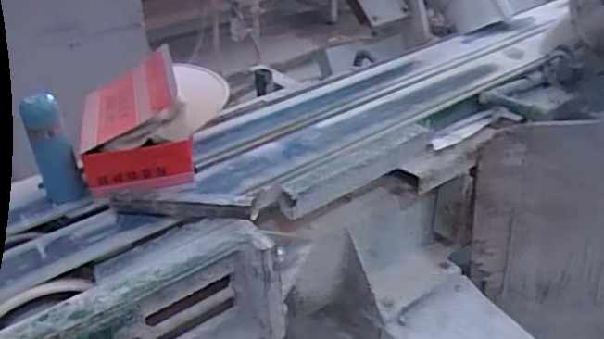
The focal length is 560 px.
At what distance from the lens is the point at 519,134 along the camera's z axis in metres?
1.259

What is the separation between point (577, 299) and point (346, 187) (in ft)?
2.407

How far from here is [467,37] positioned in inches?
68.33

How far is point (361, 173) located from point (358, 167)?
14 millimetres

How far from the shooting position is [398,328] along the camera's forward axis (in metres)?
1.235

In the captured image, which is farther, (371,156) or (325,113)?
(325,113)

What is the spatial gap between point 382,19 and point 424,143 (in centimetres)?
64.2

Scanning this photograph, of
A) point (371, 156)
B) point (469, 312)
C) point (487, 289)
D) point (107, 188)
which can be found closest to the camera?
point (107, 188)

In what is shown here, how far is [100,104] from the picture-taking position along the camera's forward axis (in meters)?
1.119

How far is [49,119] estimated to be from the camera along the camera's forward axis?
38.69 inches

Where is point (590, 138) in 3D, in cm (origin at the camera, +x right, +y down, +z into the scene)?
(64.0, -6.9, 124.9)

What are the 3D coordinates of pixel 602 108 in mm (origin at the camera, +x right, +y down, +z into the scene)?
(770, -155, 1442)

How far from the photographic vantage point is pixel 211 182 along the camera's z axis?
1.101 metres

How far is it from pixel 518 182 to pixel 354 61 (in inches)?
24.50

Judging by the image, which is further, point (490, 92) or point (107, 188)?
point (490, 92)

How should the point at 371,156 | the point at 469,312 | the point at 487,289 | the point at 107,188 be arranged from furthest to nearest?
1. the point at 487,289
2. the point at 469,312
3. the point at 371,156
4. the point at 107,188

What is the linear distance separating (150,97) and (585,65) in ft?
3.695

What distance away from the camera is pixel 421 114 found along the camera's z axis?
1.301 m

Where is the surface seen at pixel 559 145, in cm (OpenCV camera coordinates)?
(57.7, -5.3, 126.0)

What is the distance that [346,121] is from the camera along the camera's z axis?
1309 mm

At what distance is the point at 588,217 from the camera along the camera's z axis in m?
1.322

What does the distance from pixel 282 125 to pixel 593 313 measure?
914 mm

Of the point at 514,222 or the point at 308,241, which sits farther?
the point at 514,222
